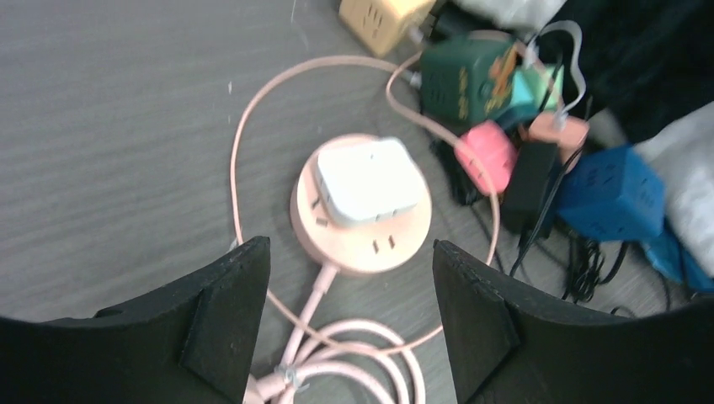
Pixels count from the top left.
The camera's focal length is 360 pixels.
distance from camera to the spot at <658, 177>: 31.4 cm
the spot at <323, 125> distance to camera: 29.7 cm
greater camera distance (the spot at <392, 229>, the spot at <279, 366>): The spot at <392, 229>
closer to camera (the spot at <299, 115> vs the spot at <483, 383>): The spot at <483, 383>
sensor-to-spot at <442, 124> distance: 32.5 cm
